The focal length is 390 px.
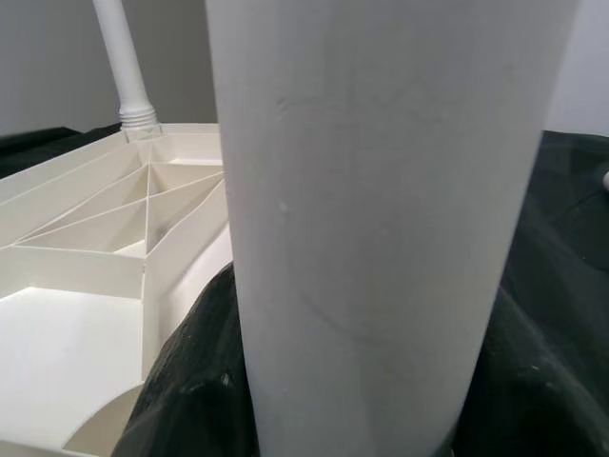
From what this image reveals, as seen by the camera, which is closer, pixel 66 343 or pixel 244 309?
pixel 244 309

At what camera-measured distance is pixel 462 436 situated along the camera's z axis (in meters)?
0.06

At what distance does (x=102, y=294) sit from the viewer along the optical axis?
24.7cm

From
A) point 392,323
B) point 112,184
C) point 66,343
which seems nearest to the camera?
point 392,323

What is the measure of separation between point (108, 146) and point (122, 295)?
0.27m

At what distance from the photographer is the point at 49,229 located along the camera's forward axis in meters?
0.29

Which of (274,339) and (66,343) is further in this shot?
(66,343)

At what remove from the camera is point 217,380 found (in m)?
0.06

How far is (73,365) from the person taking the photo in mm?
189

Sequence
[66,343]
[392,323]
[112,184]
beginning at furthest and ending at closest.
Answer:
[112,184]
[66,343]
[392,323]

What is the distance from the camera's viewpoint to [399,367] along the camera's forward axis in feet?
0.17

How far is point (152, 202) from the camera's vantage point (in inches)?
12.99

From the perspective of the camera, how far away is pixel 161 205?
333mm

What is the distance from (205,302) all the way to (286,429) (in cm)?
2.5

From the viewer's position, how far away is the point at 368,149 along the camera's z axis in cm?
5.0

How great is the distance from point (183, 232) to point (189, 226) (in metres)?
0.01

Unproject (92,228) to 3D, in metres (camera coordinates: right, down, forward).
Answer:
(-0.165, 0.003, 0.300)

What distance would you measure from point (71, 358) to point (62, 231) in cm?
12.8

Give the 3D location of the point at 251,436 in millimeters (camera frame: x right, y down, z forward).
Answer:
(-9, 34, 62)

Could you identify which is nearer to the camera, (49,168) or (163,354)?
(163,354)

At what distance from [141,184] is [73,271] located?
0.536ft

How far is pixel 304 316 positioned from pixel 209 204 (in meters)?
0.28

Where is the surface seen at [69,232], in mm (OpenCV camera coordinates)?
(-177, 6, 289)
